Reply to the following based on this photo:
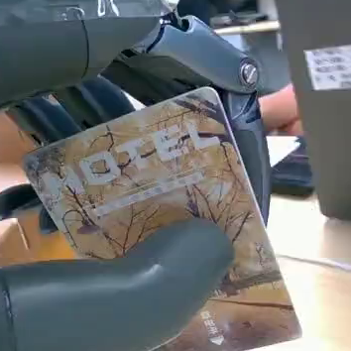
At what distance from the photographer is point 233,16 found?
289.9 centimetres

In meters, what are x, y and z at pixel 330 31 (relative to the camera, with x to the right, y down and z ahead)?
(0.093, -0.087, 0.244)

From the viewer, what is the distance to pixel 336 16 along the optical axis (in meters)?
0.238

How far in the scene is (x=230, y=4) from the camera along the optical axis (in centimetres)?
288.7

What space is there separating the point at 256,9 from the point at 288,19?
110.46 inches

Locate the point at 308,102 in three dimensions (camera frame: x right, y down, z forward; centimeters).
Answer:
(9.1, -5.0, 28.1)

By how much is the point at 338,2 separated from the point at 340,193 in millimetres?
148

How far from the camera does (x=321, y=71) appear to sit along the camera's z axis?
263 mm

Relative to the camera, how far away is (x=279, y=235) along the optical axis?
347mm

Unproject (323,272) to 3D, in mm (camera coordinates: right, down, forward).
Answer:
(105, 68, 291)

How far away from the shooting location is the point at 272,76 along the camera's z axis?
266.3 centimetres

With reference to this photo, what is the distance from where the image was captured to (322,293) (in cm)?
27.1

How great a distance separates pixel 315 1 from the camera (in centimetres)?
23.9

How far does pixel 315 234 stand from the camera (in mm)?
335
